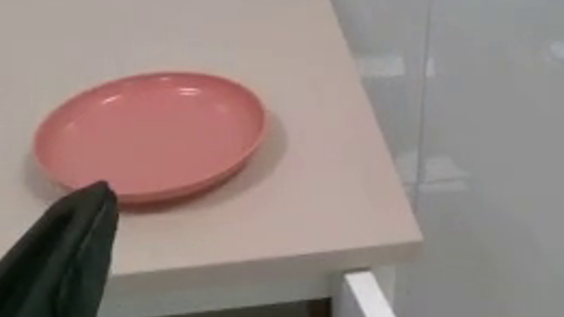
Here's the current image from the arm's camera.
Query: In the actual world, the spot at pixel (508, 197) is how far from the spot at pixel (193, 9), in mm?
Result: Roughly 721 millimetres.
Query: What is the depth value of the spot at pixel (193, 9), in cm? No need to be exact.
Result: Roughly 77 centimetres.
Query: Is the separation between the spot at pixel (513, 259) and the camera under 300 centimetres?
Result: Yes.
